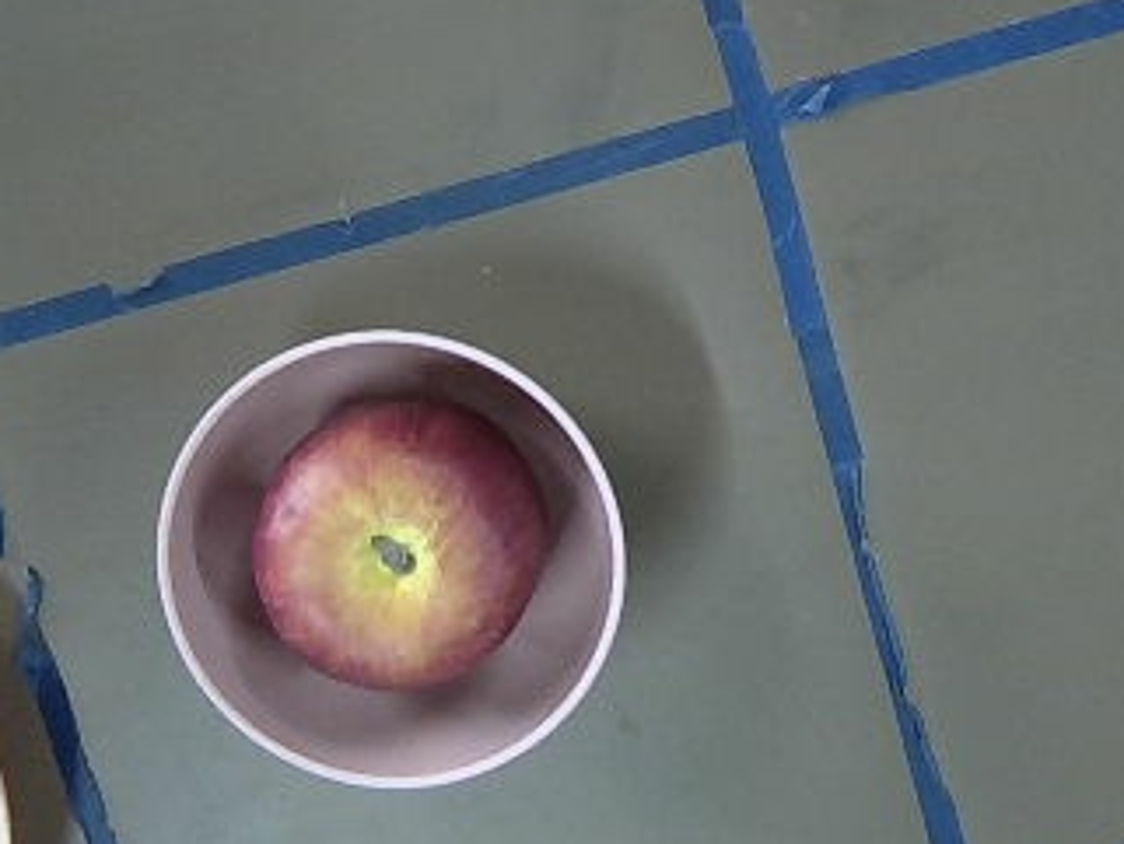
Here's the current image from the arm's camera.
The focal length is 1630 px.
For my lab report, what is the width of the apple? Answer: 7.1cm.
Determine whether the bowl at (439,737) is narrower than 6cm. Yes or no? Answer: No.
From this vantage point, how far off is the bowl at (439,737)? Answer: 43.9cm.
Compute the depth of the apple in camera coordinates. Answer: 40.6cm.
